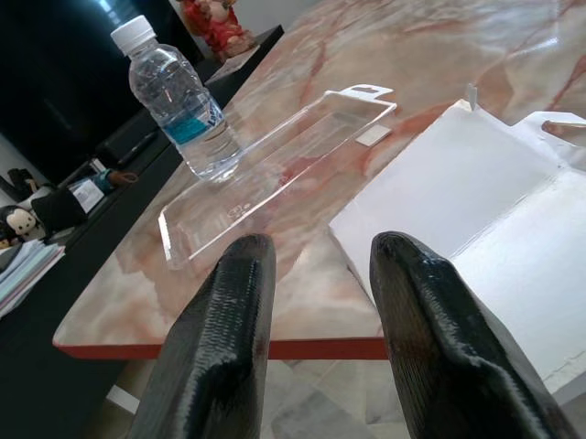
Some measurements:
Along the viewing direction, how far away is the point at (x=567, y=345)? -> 111 mm.
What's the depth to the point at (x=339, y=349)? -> 163 mm.
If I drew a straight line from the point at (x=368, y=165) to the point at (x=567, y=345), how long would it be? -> 155 mm.
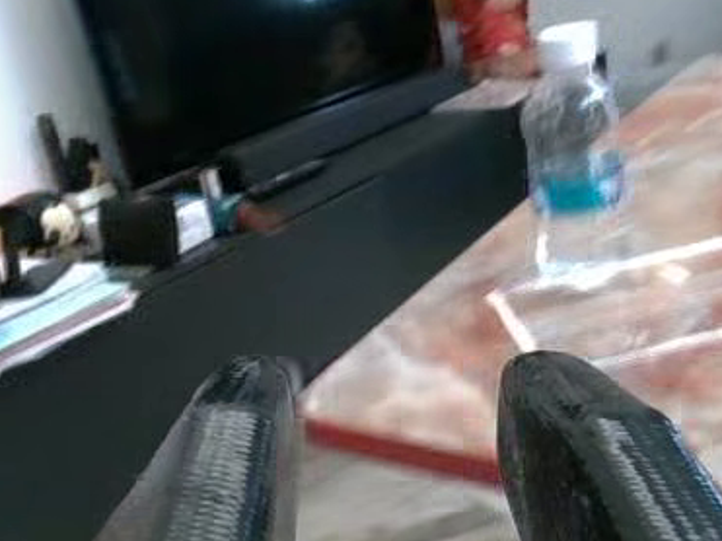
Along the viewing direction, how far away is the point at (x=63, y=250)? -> 1287 mm.
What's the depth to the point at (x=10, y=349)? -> 893 mm.
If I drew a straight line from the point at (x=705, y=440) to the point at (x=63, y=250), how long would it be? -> 1172 mm.
